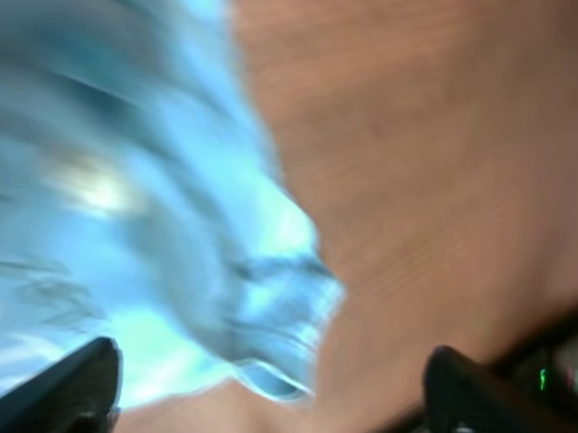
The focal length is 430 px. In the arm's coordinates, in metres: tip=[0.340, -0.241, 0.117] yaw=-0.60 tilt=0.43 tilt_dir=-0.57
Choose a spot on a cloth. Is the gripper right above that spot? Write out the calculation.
Cloth: at (55, 125)
Going straight down, the gripper lands at: (163, 180)
Gap right in the image ≈ -0.039 m
Gap up in the image ≈ 0.029 m
Image right, in the arm's axes = (cos(yaw), sin(yaw)) = (cos(-0.60), sin(-0.60)) = (0.825, -0.565)
Image up, in the arm's axes = (-sin(yaw), cos(yaw)) = (0.565, 0.825)
Move = gap right * image right + gap up * image up = -0.039 * (0.825, -0.565) + 0.029 * (0.565, 0.825) = (-0.016, 0.046) m
Goal = tip + move = (0.340, -0.241) + (-0.016, 0.046) = (0.324, -0.195) m
Length of the move = sqrt((-0.016)^2 + 0.046^2) = 0.049 m
Lined up (within 0.02 m)? 0.049 >= 0.02, so no
